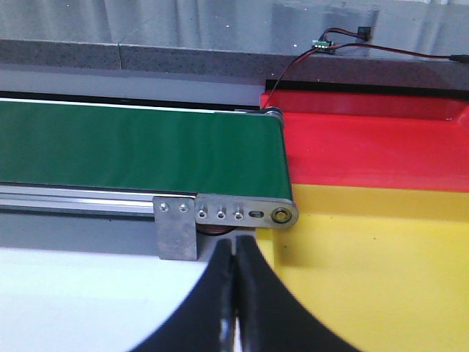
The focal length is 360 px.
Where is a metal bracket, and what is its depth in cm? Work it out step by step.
Pixel: (174, 213)
Edges: (156, 229), (195, 226)
Apparent size = sqrt((195 - 156)^2 + (229 - 226)^2) = 39 px
Real size ≈ 3.3 cm
Depth = focal length * real size / apparent size = 360 * 3.3 / 39 = 30.5 cm
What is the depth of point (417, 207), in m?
0.361
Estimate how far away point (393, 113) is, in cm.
55.3
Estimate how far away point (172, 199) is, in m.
0.288
